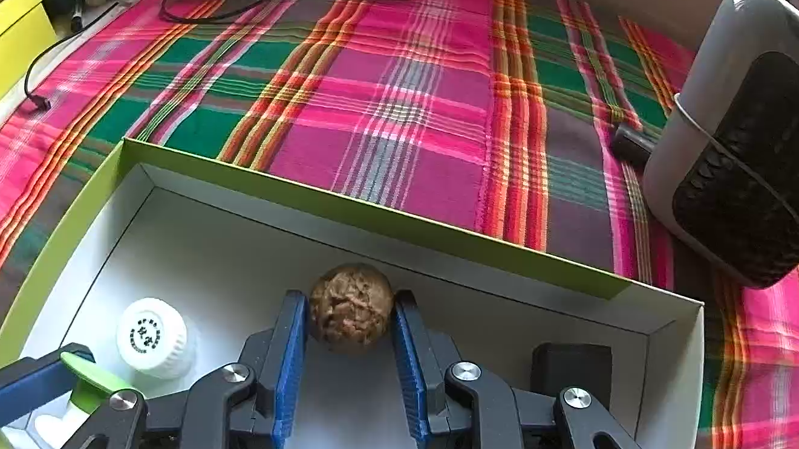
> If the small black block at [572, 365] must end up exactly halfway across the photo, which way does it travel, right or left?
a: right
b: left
b
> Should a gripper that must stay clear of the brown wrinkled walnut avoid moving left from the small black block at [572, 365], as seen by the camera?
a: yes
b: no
a
